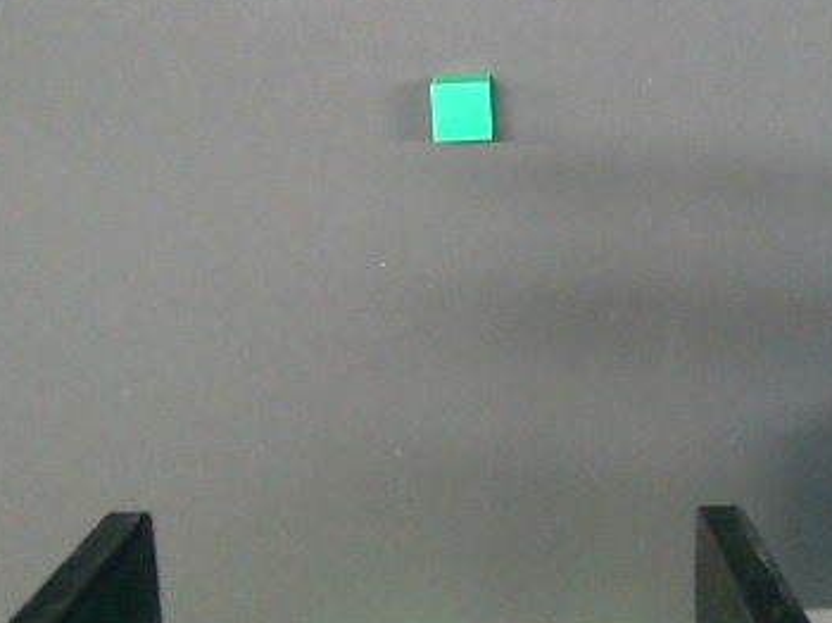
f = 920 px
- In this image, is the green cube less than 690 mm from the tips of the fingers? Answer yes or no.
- Yes
